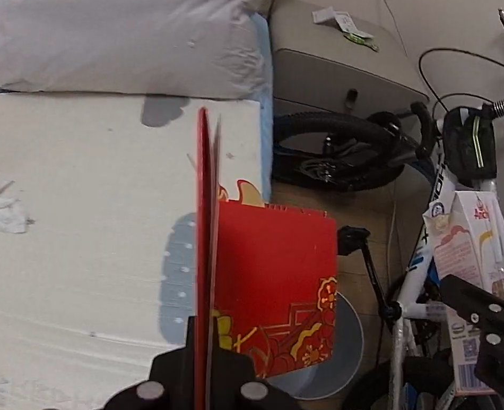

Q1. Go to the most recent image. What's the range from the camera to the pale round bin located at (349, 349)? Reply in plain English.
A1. The pale round bin located at (349, 349) has a depth from the camera of 0.584 m.

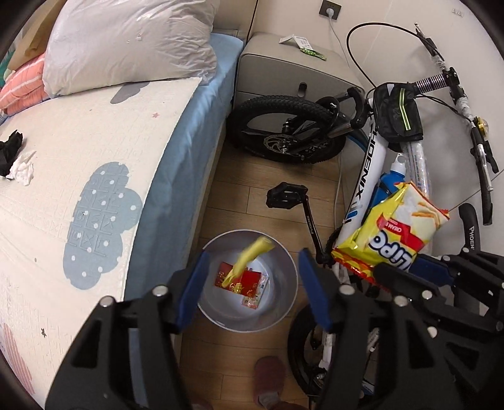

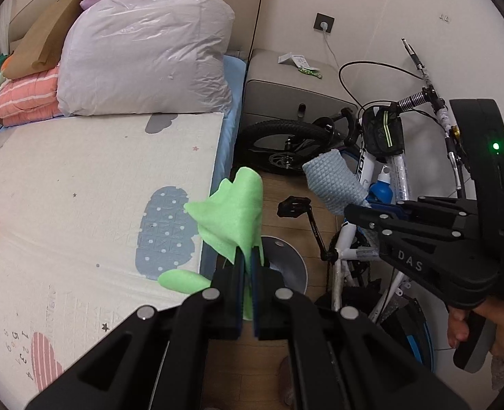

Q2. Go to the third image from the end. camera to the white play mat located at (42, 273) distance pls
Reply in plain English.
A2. The range from the camera to the white play mat located at (42, 273) is 0.301 m.

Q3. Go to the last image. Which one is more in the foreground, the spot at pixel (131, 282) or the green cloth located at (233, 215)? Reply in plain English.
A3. Depth-wise, of the spot at pixel (131, 282) and the green cloth located at (233, 215), the nearer is the green cloth located at (233, 215).

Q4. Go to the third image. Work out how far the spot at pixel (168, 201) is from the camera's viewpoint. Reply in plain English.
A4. From the look of it, the spot at pixel (168, 201) is 0.332 m from the camera.

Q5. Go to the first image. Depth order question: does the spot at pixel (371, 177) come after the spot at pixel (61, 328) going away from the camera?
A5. Yep.

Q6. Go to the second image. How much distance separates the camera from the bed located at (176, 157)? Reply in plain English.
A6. The camera is separated from the bed located at (176, 157) by 0.248 m.

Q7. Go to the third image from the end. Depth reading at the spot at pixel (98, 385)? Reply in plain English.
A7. The camera sees the spot at pixel (98, 385) at a depth of 0.254 m.

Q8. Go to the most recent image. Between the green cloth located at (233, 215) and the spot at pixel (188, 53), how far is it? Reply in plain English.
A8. The Euclidean distance from the spot at pixel (188, 53) to the green cloth located at (233, 215) measures 0.400 m.

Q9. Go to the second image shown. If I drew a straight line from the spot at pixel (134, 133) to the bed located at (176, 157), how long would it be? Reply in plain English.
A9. The 3D distance between the spot at pixel (134, 133) and the bed located at (176, 157) comes to 0.077 m.

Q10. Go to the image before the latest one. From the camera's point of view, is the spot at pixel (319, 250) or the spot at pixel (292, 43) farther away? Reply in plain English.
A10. Of the pair the spot at pixel (292, 43) and the spot at pixel (319, 250), the one farther out is the spot at pixel (292, 43).

